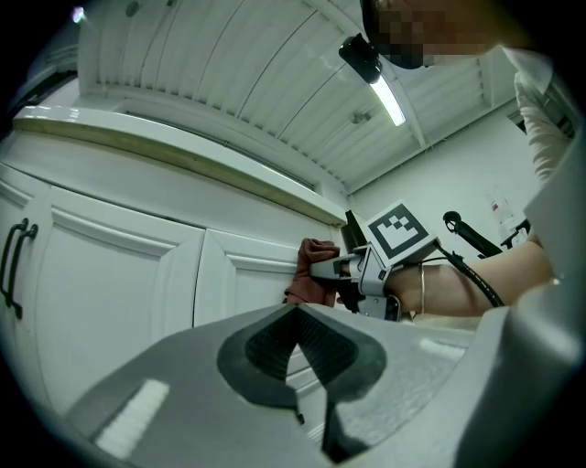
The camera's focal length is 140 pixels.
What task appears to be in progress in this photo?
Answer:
A person appears to be wiping a white surface using a hand-held gripper.
Please report the distance between the lens and pixel (242, 117). Answer in millimeters.
Answer:
About 1736 mm from the camera.
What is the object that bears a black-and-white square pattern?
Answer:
It is a fiducial marker mounted on a hand-held gripper device.
What's the distance from my viewpoint to the cloth seen at (316, 290)? Answer in millimeters.
Answer:
Close to 221 mm.
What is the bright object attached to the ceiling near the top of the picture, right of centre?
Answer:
It is a lit, elongated ceiling light.
